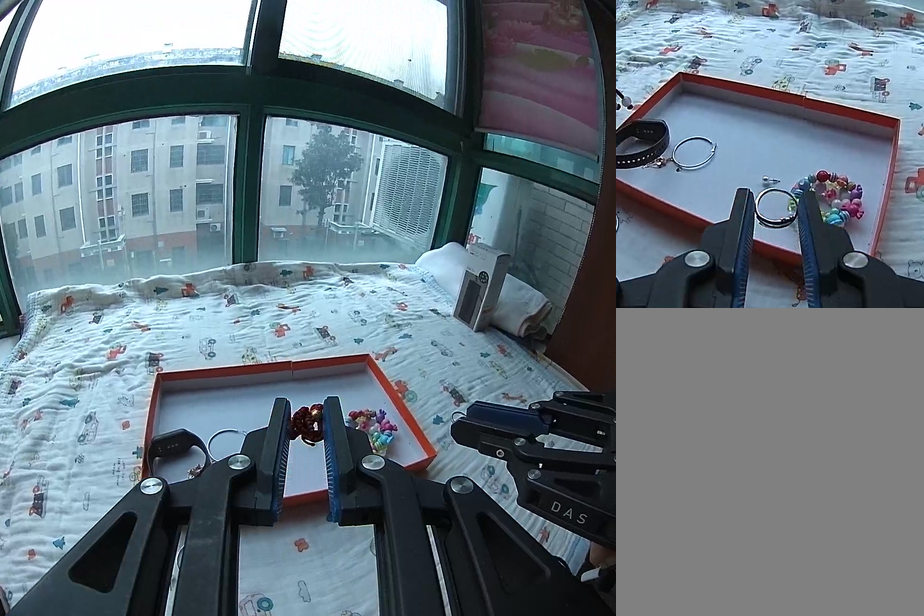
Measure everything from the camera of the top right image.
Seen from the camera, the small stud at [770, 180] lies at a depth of 328mm.
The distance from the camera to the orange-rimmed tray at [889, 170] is 307mm.
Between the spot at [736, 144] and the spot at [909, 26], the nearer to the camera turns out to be the spot at [736, 144].
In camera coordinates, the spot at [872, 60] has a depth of 480mm.
